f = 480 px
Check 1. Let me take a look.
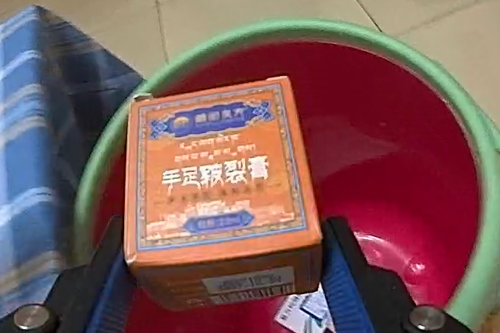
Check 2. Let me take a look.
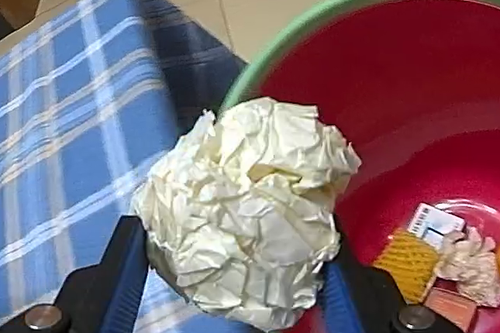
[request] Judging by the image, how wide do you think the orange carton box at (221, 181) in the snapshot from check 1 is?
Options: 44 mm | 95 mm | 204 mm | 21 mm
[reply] 44 mm
